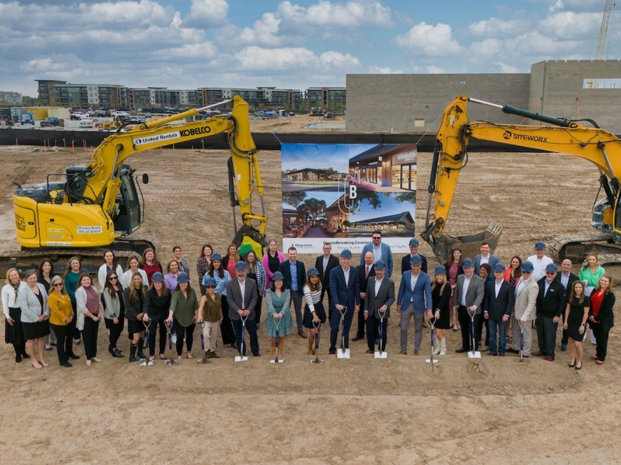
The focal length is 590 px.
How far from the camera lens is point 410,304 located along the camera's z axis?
9018 mm

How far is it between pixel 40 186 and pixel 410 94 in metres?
37.9

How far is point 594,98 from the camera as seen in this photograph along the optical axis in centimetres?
4433

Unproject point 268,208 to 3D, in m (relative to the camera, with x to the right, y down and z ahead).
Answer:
(-1.53, -0.89, 21.82)

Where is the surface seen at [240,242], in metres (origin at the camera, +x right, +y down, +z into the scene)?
(-1.53, 0.22, 12.92)

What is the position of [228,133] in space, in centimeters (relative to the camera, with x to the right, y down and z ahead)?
(-177, -213, 1280)

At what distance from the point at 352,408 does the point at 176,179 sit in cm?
2052

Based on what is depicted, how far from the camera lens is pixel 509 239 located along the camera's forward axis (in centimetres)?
1728

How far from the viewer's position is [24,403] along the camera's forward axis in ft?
26.0

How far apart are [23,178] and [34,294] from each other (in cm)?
2028

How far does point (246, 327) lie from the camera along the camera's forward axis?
30.2 feet

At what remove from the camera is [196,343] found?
991 centimetres

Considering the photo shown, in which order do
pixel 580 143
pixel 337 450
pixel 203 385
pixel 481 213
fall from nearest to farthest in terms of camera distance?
pixel 337 450
pixel 203 385
pixel 580 143
pixel 481 213

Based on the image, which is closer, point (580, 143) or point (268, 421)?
point (268, 421)

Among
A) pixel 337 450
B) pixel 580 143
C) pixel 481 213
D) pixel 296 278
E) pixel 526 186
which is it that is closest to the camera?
pixel 337 450

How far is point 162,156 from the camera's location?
33.1 metres

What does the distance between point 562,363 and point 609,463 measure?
2.63 meters

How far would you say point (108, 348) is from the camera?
374 inches

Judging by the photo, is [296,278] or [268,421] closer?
[268,421]

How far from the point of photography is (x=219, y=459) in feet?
21.8

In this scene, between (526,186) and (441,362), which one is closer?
(441,362)

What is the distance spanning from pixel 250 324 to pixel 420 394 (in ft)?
8.98

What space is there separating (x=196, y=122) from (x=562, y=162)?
983 inches
